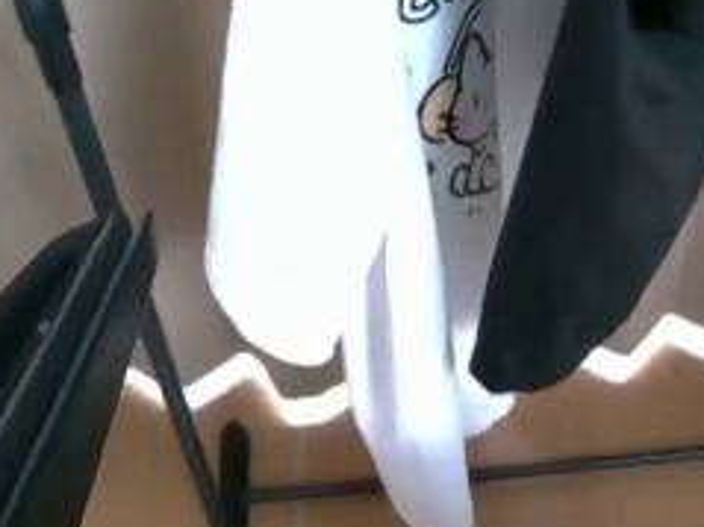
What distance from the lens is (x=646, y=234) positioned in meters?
0.579

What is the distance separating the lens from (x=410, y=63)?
64.2 cm

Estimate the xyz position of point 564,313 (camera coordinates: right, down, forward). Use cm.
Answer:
(13.8, 3.1, 59.9)

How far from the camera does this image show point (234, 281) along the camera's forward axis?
52.9 centimetres

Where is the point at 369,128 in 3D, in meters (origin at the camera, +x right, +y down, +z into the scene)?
(0.012, -0.071, 0.501)

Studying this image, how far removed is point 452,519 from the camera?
2.867ft

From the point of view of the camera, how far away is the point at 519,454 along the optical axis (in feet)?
4.321

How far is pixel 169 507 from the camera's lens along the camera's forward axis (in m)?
1.330

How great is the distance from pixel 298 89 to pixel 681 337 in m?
1.107

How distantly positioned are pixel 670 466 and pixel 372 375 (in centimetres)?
73.7

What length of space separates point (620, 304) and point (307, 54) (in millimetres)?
286

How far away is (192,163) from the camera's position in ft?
3.638

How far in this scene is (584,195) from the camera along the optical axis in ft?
1.785

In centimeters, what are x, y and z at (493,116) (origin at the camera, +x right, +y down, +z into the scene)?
(11.5, -11.6, 74.4)

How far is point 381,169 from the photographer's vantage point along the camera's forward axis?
1.734 ft
